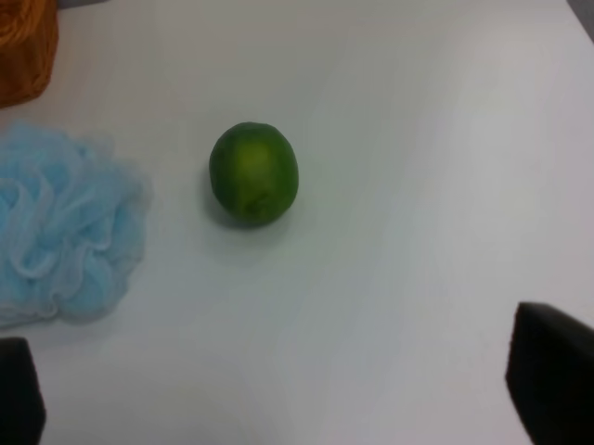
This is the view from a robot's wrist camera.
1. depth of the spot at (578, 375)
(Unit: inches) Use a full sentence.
From the viewpoint of this photo, the spot at (578, 375) is 3.4 inches away.
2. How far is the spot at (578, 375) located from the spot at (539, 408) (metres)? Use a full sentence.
Going straight from the spot at (578, 375) to the spot at (539, 408) covers 0.008 metres.
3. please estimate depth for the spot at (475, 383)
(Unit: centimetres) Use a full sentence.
Along the camera's viewing axis, the spot at (475, 383) is 10.8 centimetres out.
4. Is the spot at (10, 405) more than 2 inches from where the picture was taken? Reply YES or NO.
YES
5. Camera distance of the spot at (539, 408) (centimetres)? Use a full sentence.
The range from the camera to the spot at (539, 408) is 8.8 centimetres.
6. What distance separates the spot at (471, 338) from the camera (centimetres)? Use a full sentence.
The spot at (471, 338) is at a depth of 10.8 centimetres.
